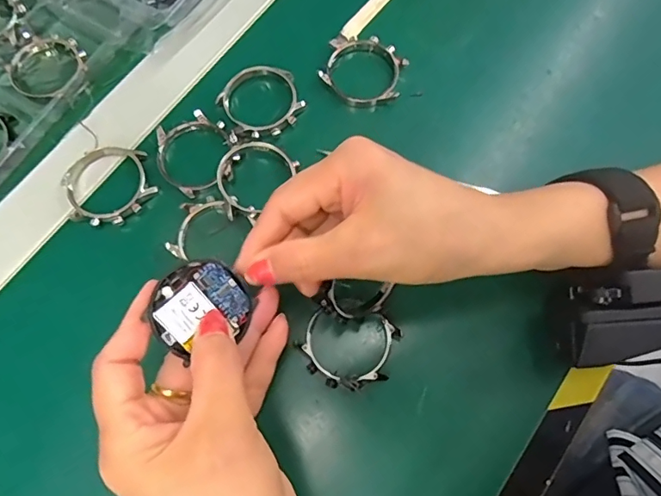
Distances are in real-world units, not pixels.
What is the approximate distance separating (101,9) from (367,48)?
7.12 inches

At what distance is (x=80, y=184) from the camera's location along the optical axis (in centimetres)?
29.7

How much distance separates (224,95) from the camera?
309 mm

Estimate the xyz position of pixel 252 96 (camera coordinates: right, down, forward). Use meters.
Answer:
(-0.051, -0.099, 0.317)

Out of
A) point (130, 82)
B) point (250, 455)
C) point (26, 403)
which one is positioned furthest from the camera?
point (130, 82)

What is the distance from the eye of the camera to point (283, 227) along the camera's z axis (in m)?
0.22

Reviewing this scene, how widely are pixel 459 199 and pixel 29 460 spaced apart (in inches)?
10.00

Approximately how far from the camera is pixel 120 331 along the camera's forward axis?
20.3 cm

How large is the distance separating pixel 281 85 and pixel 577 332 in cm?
22.6

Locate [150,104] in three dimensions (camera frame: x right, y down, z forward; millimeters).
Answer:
(-116, -92, 315)

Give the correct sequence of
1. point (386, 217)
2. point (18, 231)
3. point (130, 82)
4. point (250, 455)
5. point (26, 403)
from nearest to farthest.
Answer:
1. point (250, 455)
2. point (386, 217)
3. point (26, 403)
4. point (18, 231)
5. point (130, 82)

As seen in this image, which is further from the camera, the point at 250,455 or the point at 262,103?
the point at 262,103

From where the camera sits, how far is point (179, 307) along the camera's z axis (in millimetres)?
210

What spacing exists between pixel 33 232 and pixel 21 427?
0.360ft

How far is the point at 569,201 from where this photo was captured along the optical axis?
0.22 m

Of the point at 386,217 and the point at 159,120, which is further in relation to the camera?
the point at 159,120

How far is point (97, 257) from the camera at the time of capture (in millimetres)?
292

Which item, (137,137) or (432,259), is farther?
(137,137)

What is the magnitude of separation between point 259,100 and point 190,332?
172 mm

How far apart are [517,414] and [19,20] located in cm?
40.3

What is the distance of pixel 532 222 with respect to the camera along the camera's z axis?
21.1cm

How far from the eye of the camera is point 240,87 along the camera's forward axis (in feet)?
1.03

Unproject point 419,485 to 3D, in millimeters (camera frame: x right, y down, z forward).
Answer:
(51, 136, 282)
